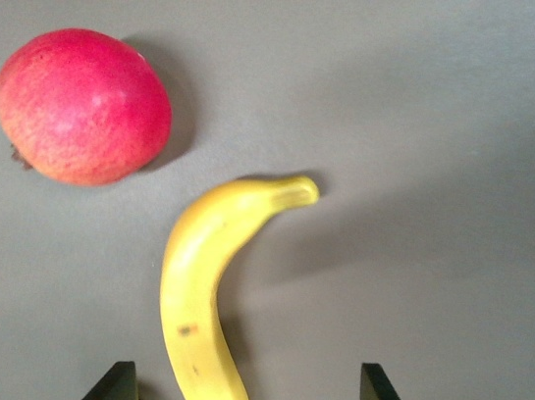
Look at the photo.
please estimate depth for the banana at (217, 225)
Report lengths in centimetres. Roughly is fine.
21 centimetres
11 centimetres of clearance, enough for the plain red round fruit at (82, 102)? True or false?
true
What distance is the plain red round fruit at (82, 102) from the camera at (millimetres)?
161 millimetres
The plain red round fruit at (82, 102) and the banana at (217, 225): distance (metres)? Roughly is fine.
0.09 metres
